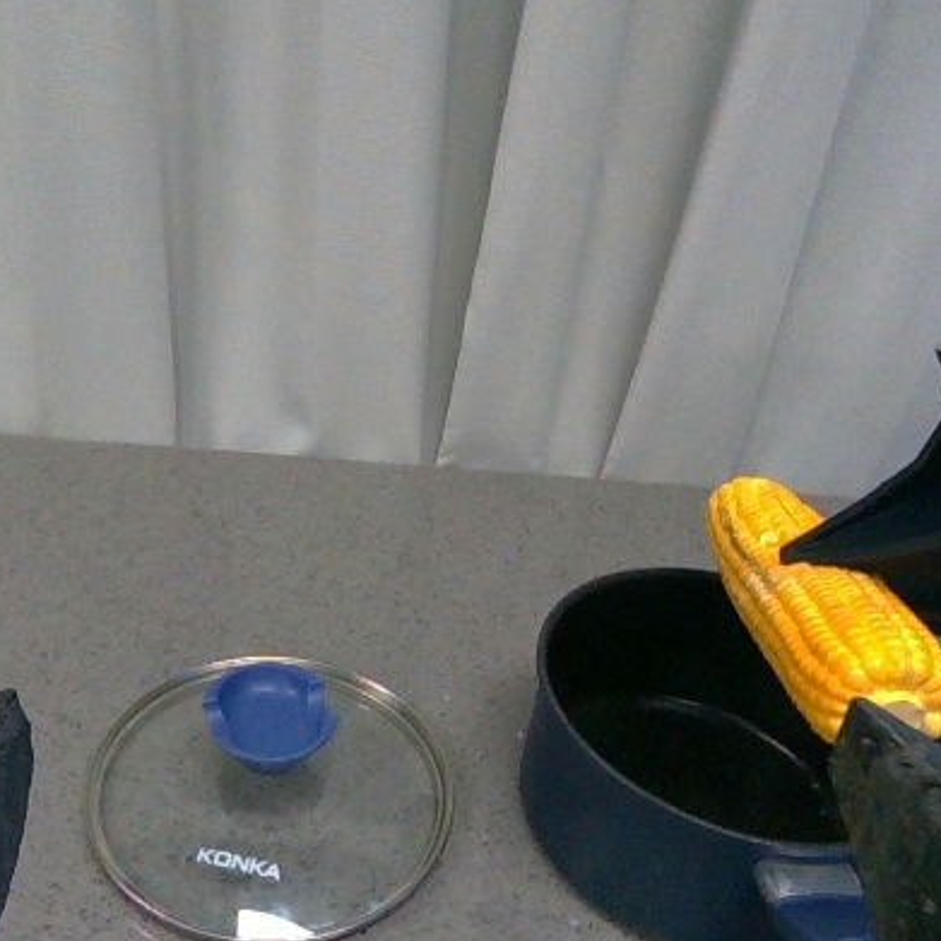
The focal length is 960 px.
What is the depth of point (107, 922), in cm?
39.1
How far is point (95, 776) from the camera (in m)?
0.451
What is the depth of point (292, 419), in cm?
72.0
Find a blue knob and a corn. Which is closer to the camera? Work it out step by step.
Blue knob: at (270, 718), depth: about 43.4 cm
Corn: at (836, 634), depth: about 29.4 cm
Comparison: 29.4 < 43.4
Answer: corn
